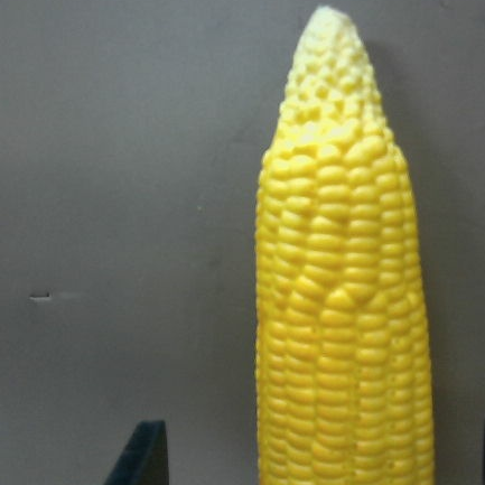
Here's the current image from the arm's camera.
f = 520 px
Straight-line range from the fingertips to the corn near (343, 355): 0.051 metres.
